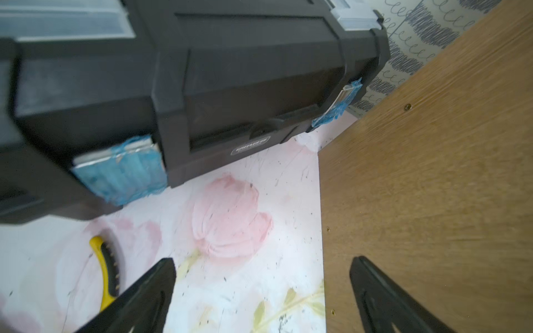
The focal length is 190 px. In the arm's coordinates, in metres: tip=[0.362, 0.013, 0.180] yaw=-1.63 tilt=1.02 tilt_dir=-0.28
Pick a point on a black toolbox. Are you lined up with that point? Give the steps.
Black toolbox: at (230, 86)
Where the gripper would land if it went straight down: (218, 271)
Gap right in the image ≈ -0.027 m, ignoring height (the point only appears right of the landing spot because of the viewpoint)
Gap up in the image ≈ 0.106 m
Image right, in the arm's axes = (cos(yaw), sin(yaw)) = (cos(-1.63), sin(-1.63)) = (-0.059, -0.998)
Image up, in the arm's axes = (-sin(yaw), cos(yaw)) = (0.998, -0.059)
Move = gap right * image right + gap up * image up = -0.027 * (-0.059, -0.998) + 0.106 * (0.998, -0.059) = (0.107, 0.021) m
Target = tip + move = (0.362, 0.013) + (0.107, 0.021) = (0.469, 0.034) m
Distance to move = sqrt(0.107^2 + 0.021^2) = 0.109 m
Lined up (within 0.02 m)? 0.109 >= 0.02, so no
